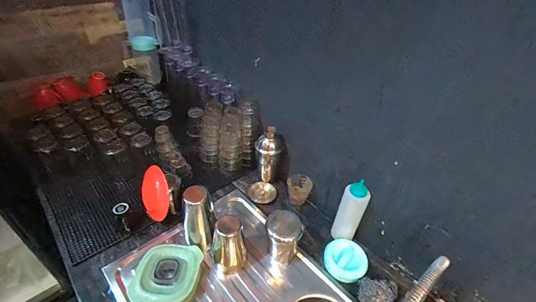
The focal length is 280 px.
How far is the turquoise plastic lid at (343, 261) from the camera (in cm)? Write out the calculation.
Endpoints: (323, 261), (368, 261)
Real size ≈ 11.3 cm
Apparent size = 368 − 323 = 45 px
Depth = focal length × real size ÷ apparent size = 280 × 11.3 ÷ 45 = 70.3 cm
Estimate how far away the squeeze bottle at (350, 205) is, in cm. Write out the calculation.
Endpoints: (363, 178), (341, 238)
Real size ≈ 16.2 cm
Apparent size = √((363 − 341)² + (238 − 178)²) = 64 px
Depth = focal length × real size ÷ apparent size = 280 × 16.2 ÷ 64 = 70.9 cm
